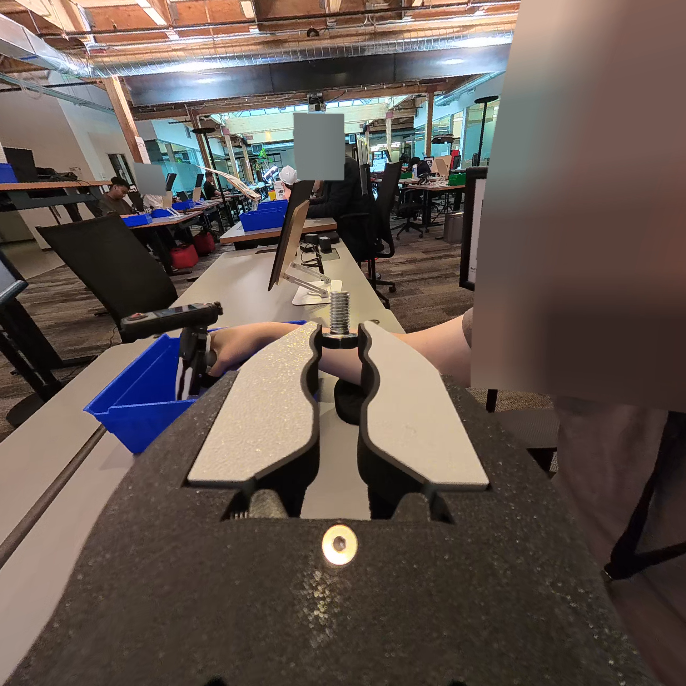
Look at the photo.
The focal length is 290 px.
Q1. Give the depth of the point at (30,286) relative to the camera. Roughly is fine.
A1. Relative to the camera, the point at (30,286) sits at a depth of 4.30 m.

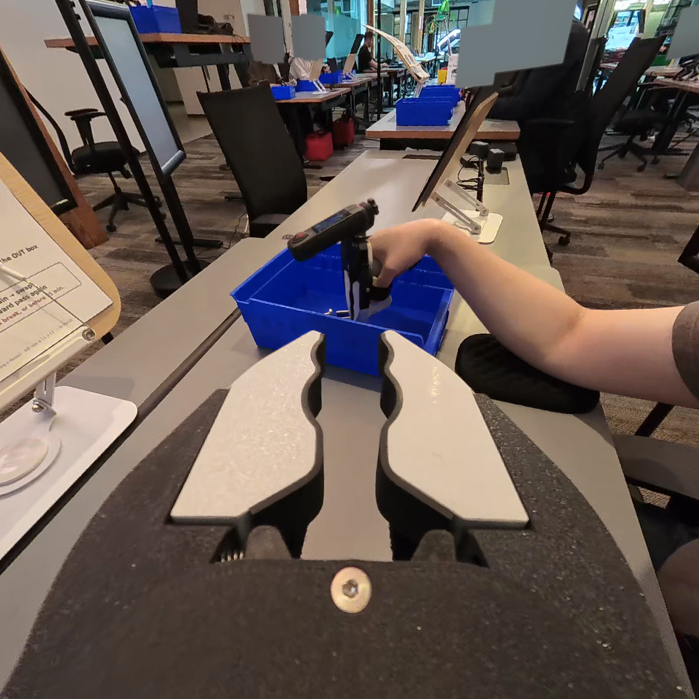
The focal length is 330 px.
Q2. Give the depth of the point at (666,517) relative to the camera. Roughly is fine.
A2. Relative to the camera, the point at (666,517) sits at a depth of 0.46 m.

